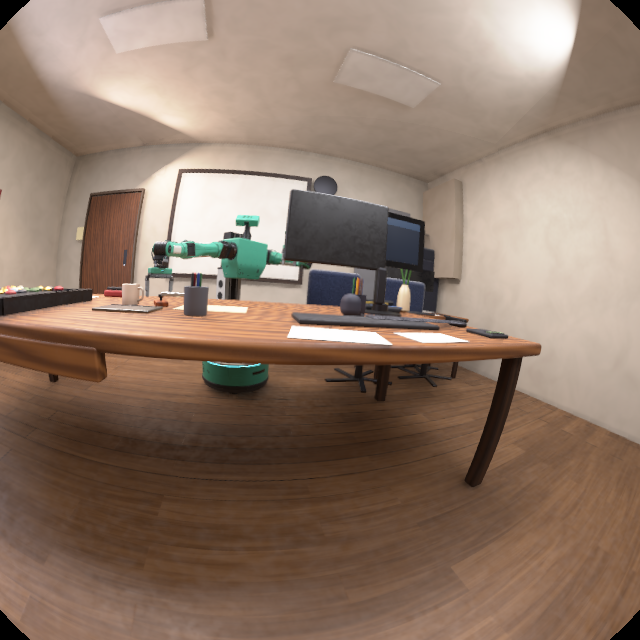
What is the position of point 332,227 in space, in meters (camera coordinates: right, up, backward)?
(0.071, 0.524, -1.410)

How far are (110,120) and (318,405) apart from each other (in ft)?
13.766

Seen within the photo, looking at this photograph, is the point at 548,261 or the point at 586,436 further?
the point at 548,261

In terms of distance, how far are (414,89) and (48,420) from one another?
3942mm

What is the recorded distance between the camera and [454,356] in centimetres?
69.3

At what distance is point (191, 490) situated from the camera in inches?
33.26

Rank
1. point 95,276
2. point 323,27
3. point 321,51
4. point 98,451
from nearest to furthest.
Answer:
point 98,451 < point 323,27 < point 321,51 < point 95,276

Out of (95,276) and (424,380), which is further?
(95,276)

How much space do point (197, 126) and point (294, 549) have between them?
4134mm

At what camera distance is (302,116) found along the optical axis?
2.450 m

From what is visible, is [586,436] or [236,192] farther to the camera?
[236,192]

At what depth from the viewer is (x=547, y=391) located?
6.071 ft

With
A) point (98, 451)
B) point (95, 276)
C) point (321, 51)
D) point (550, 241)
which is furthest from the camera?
point (95, 276)

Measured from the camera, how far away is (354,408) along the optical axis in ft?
6.132

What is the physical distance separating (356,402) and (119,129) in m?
4.463

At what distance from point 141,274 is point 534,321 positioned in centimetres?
494.9

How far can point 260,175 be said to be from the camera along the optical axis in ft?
10.579

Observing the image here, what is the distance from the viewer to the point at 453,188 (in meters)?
3.101

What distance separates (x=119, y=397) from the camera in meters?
1.456

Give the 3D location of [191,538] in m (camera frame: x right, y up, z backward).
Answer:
(-0.448, -0.762, -0.601)

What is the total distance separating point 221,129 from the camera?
8.750ft

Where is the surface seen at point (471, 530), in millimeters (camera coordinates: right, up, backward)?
(606, -843, -672)

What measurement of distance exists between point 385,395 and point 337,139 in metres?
3.233
